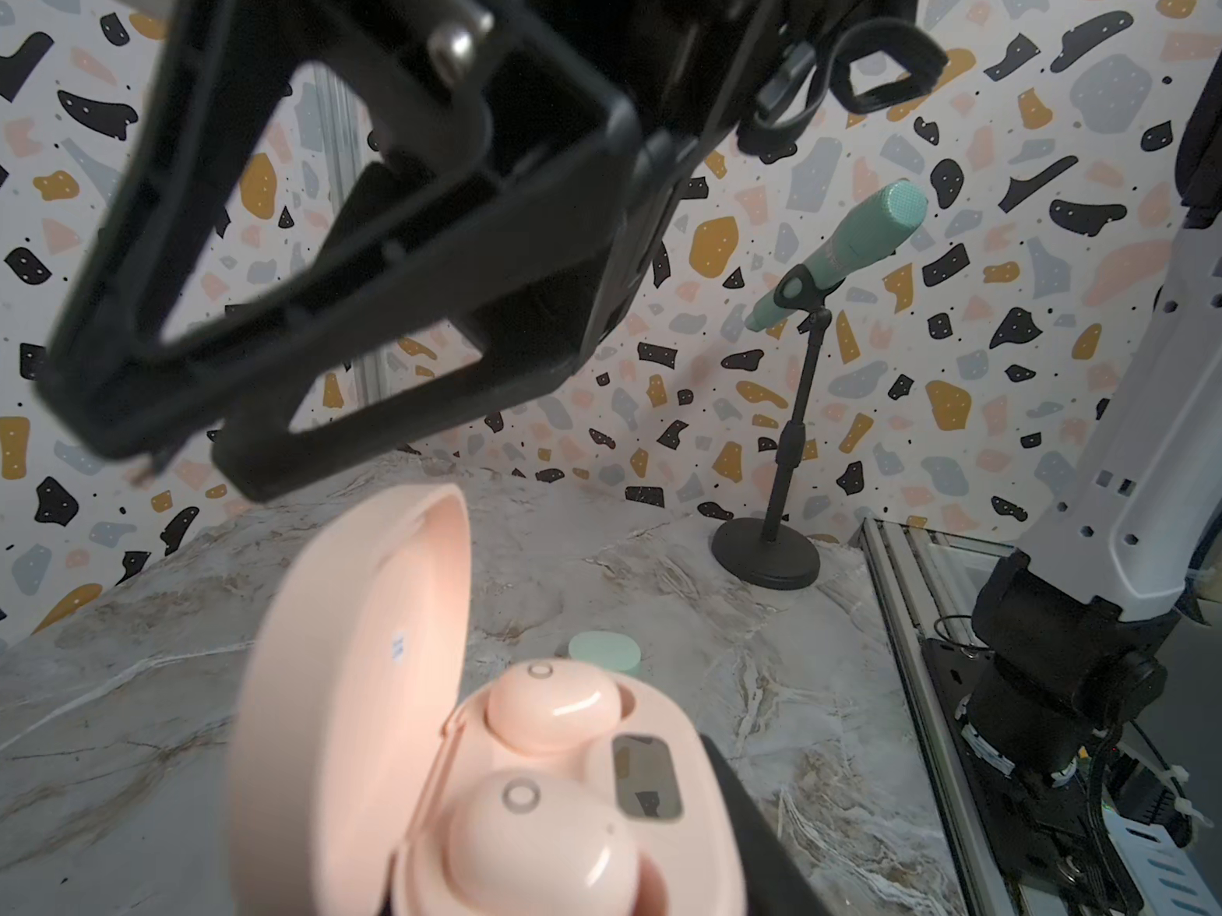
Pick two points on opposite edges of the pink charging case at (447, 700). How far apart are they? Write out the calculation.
True span ≈ 6.2 cm
Endpoints: (240, 700), (670, 700)
Apparent span = 670 - 240 = 430 px
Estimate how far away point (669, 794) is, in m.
0.069
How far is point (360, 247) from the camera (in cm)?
6.5
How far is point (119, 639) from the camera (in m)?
0.442
